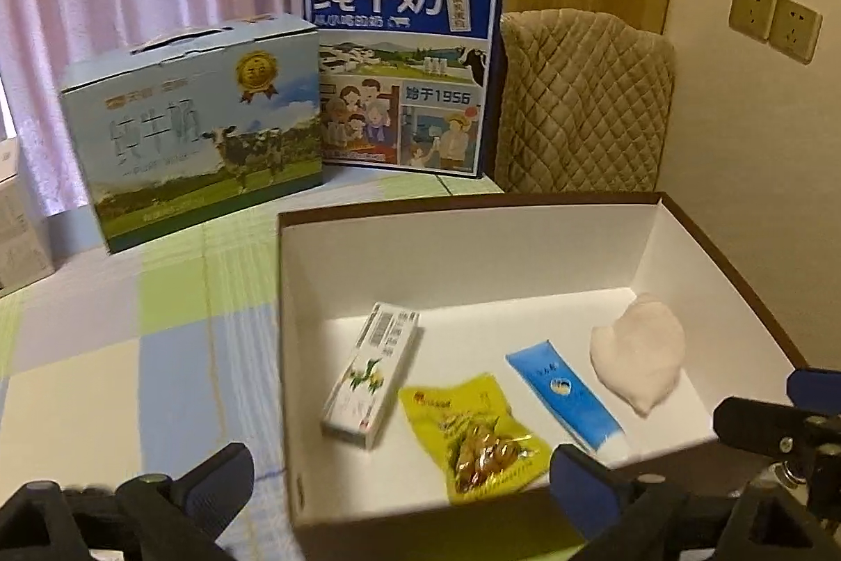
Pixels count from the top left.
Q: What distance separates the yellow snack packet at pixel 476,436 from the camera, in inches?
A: 14.2 inches
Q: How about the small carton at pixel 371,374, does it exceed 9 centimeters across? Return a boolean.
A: false
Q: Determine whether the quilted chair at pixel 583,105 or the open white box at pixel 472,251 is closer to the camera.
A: the open white box
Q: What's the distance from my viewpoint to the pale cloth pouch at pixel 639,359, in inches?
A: 15.5 inches
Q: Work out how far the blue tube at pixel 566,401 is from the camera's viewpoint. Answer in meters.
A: 0.393 meters
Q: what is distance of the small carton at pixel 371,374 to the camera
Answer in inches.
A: 15.2 inches
